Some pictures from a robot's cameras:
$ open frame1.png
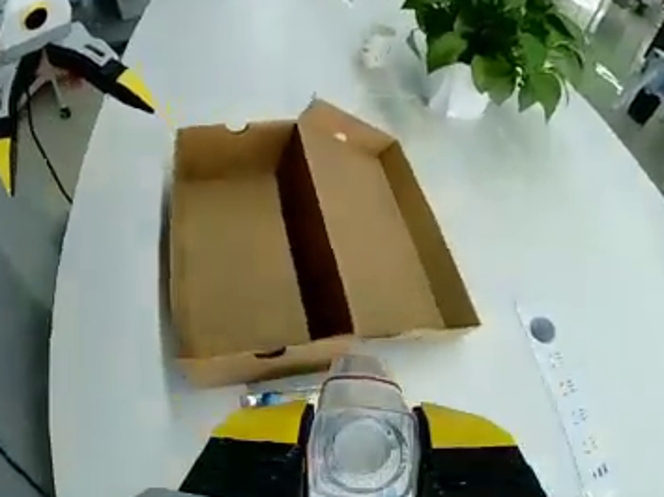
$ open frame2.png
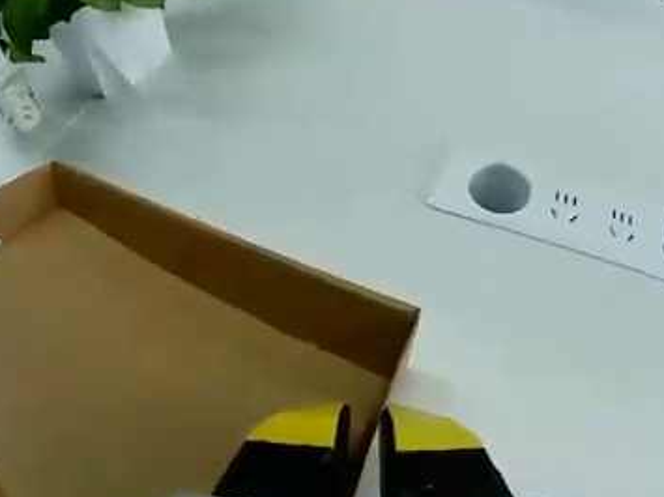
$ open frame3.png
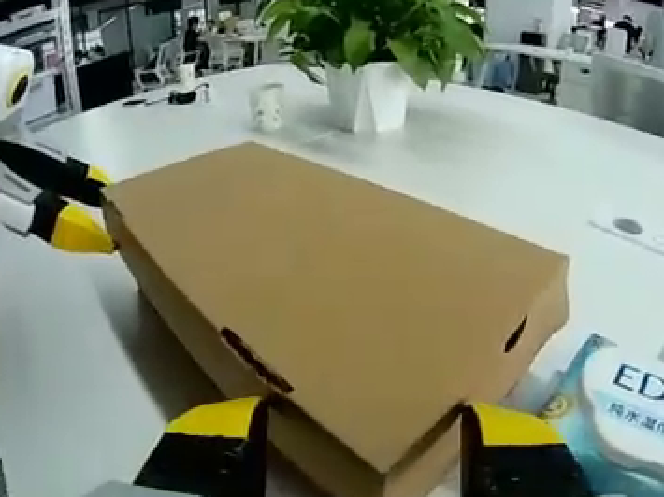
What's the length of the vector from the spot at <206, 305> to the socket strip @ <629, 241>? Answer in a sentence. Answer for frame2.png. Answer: The straight-line distance between the spot at <206, 305> and the socket strip @ <629, 241> is 25.8cm.
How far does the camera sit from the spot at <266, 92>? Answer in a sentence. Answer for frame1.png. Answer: The camera's distance to the spot at <266, 92> comes out to 65.2cm.
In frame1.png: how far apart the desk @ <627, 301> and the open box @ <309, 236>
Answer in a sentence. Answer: As the crow flies, the desk @ <627, 301> to the open box @ <309, 236> is 51.8cm.
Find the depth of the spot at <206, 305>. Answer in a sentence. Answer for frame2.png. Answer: From where the picture was taken, the spot at <206, 305> is about 21.0cm away.
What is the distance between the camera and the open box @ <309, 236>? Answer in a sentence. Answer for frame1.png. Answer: Seen from the camera, the open box @ <309, 236> lies at a depth of 43.6cm.
